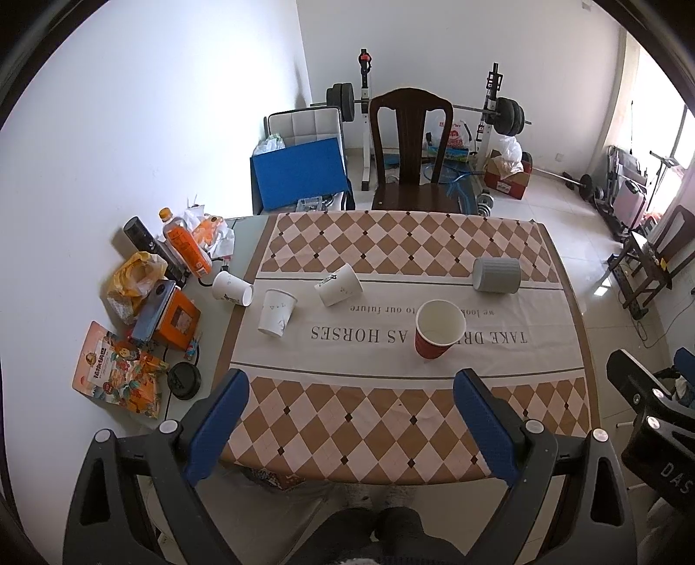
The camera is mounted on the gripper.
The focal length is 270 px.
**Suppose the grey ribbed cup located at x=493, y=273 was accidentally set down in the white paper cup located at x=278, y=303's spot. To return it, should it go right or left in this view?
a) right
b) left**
a

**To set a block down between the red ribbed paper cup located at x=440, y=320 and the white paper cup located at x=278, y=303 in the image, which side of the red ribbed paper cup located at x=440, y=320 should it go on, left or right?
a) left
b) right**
a

